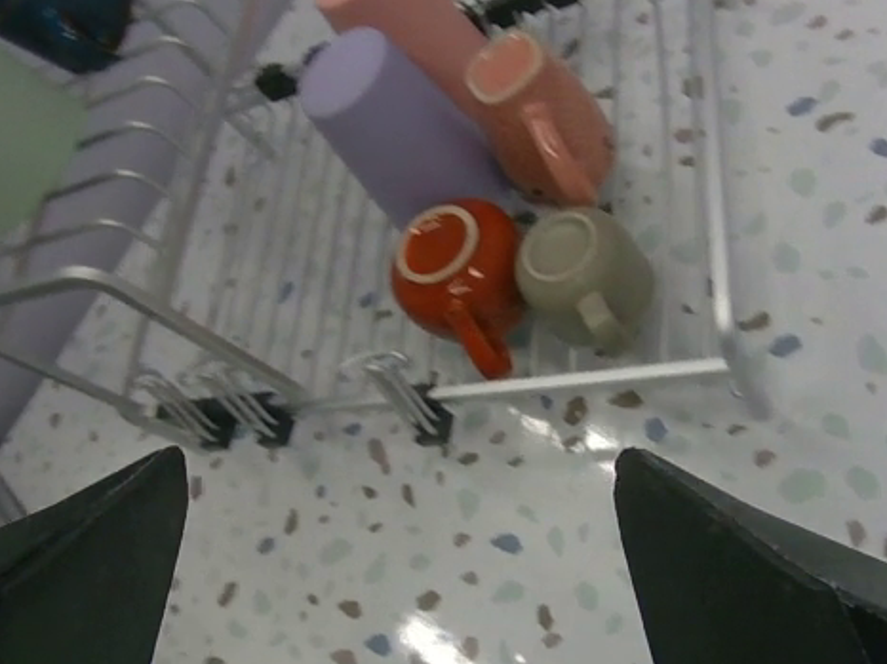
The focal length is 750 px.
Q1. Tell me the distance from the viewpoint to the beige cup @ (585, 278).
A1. 36.8 cm

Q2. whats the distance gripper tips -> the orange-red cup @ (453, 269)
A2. 26.8 cm

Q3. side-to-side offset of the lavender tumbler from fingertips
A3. right: 0.6 cm

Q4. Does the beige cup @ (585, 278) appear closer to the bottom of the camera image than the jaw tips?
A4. no

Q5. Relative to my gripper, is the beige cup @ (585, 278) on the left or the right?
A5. right

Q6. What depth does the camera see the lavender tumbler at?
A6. 42.6 cm

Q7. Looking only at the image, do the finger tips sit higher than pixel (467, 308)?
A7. no

